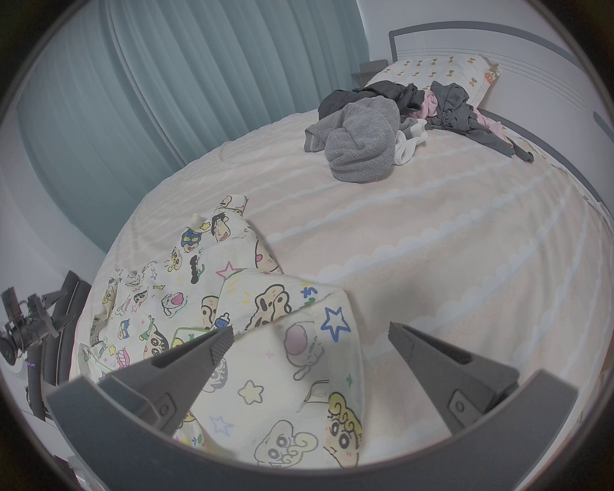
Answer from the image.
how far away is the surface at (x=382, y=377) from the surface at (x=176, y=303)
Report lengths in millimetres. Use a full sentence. In the real scene, the surface at (x=176, y=303) and the surface at (x=382, y=377) are separated by 259mm, point to point.
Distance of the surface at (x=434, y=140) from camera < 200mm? No
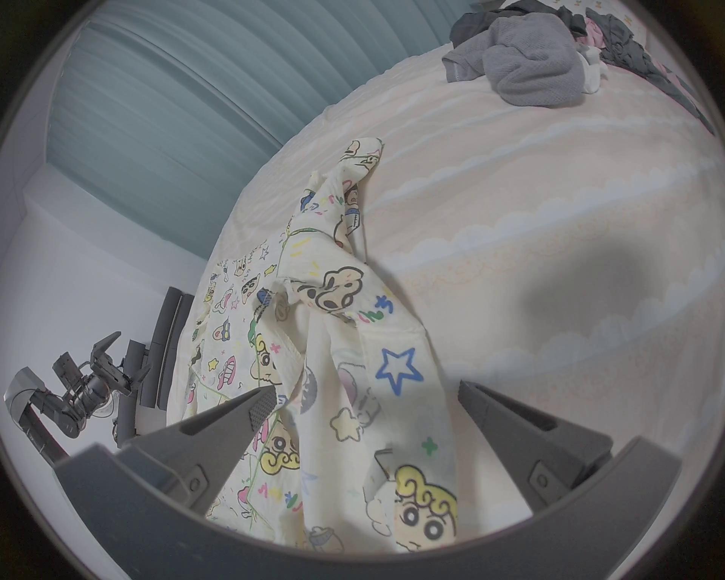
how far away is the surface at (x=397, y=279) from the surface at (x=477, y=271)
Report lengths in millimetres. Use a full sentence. In the real scene, the surface at (x=477, y=271) and the surface at (x=397, y=279) are separated by 51mm, point to point.
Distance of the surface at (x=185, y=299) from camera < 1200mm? No
